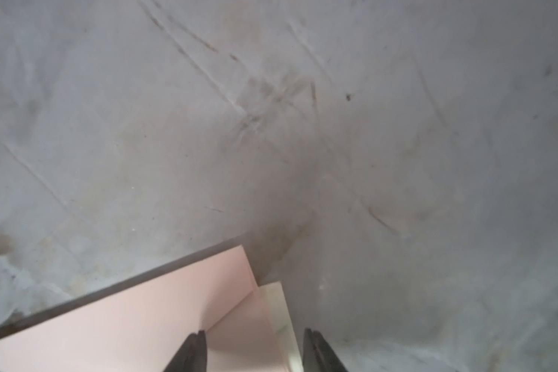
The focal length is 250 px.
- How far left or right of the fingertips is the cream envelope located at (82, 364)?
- With respect to the gripper tips, the lateral displacement of the cream envelope located at (82, 364) is 72 millimetres to the left.
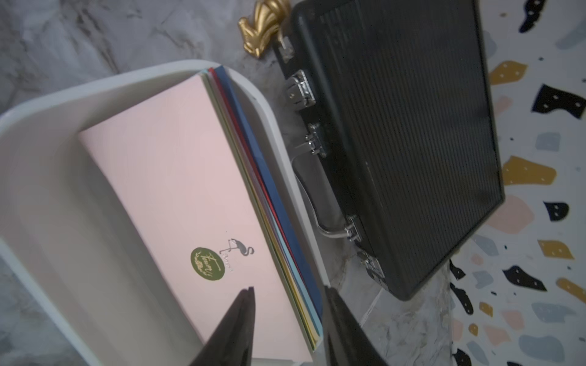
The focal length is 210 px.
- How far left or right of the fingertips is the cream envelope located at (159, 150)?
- With respect to the gripper tips, the lateral displacement of the cream envelope located at (159, 150) is 83 millimetres to the left.
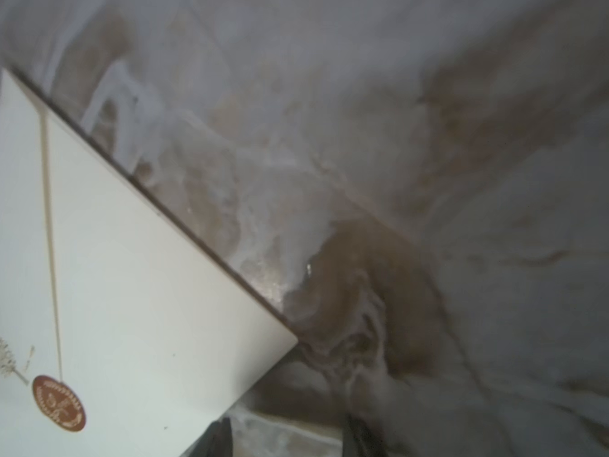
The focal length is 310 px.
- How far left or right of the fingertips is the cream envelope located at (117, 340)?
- With respect to the gripper tips, the lateral displacement of the cream envelope located at (117, 340) is 63 millimetres to the left.
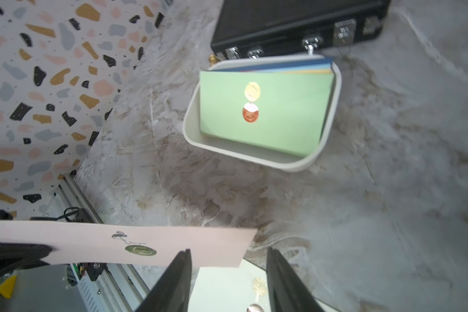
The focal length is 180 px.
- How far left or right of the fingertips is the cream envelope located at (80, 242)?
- With respect to the gripper tips, the lateral displacement of the cream envelope located at (80, 242) is 133 millimetres to the left.
